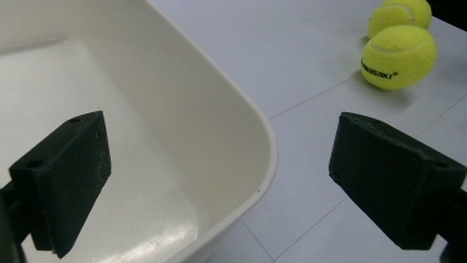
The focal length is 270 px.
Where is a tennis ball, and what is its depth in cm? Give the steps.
Pixel: (400, 52)
Opposite edges: (399, 25), (399, 87)
Size in pixels = 87 - 25 = 62 px
Real size ≈ 6.3 cm
Depth = focal length × real size / size in pixels = 270 × 6.3 / 62 = 27.4 cm
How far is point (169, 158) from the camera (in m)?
0.199
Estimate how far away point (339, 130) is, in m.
0.093
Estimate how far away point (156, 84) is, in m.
0.185
